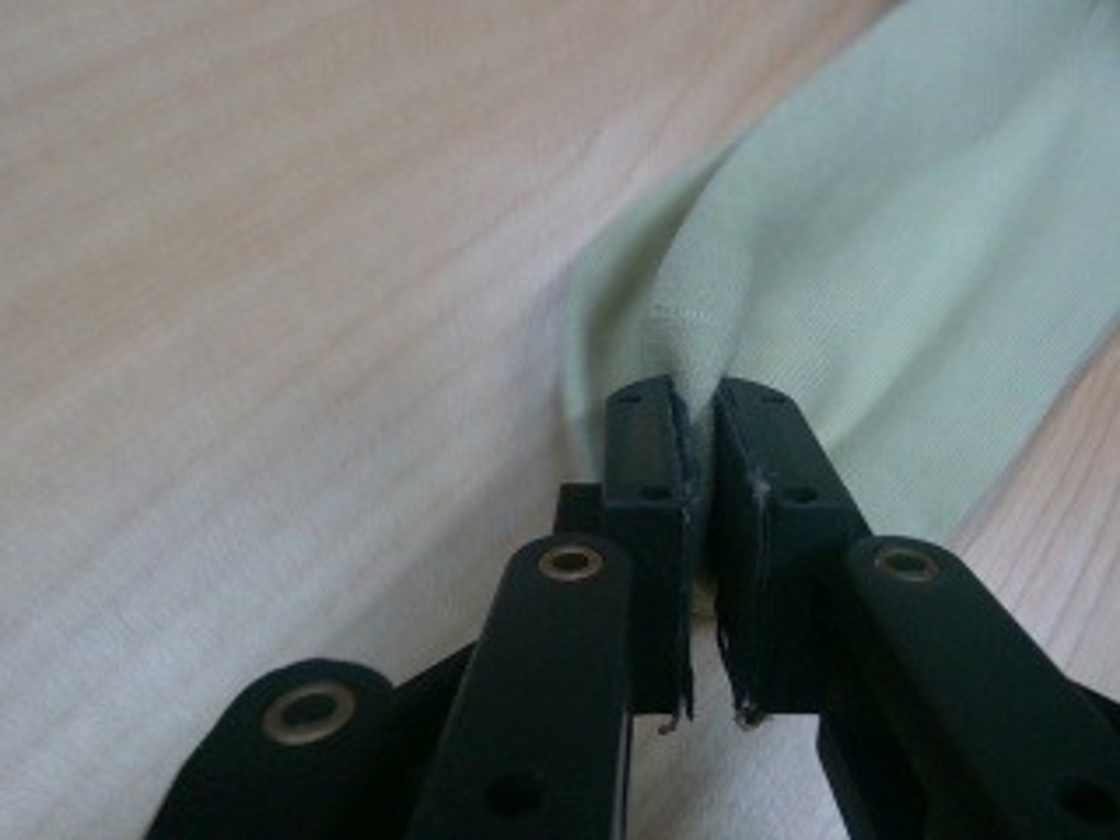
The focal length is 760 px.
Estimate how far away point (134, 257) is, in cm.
13.0
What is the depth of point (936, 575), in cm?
6.9
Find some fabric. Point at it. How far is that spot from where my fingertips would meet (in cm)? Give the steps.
Where the fingertips would meet: at (692, 464), depth ≈ 11.2 cm
Fabric: at (894, 260), depth ≈ 12.8 cm
Ahead = object depth − fingertip depth = 12.8 − 11.2 = 1.6 cm
Right of the fingertips ≈ 3.6 cm
Down from the fingertips ≈ -3.3 cm
Distance = √(ahead² + right² + down²) = √(1.6² + 3.6² + (-3.3)²) = 5.1 cm
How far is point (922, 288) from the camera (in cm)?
12.5
